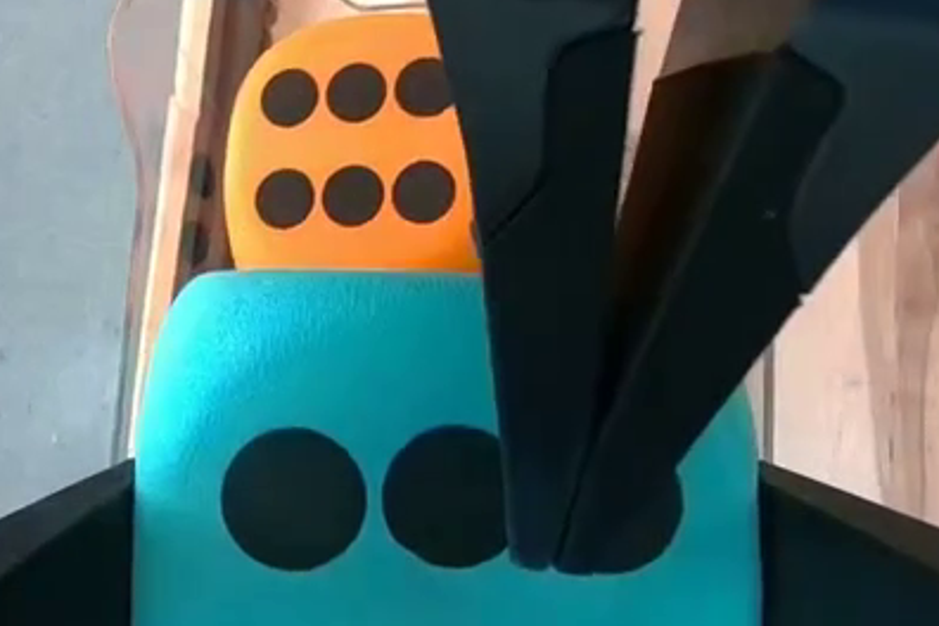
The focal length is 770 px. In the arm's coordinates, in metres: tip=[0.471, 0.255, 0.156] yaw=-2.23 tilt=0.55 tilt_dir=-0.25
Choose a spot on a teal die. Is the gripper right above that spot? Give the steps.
Teal die: pixel (318, 605)
Going straight down, the gripper lands at: (445, 485)
Error right in the image ≈ -0.013 m
Error up in the image ≈ -0.014 m
Image right, in the arm's axes = (cos(yaw), sin(yaw)) = (cos(-2.23), sin(-2.23)) = (-0.612, -0.790)
Image up, in the arm's axes = (-sin(yaw), cos(yaw)) = (0.790, -0.612)
Move = error right × image right + error up × image up = -0.013 × (-0.612, -0.790) + (-0.014) × (0.790, -0.612) = (-0.003, 0.019) m
New position = tip + move = (0.471, 0.255) + (-0.003, 0.019) = (0.468, 0.274) m
Distance to move = √((-0.003)² + 0.019²) = 0.019 m
Lined up (within 0.02 m)? 0.019 < 0.02, so yes
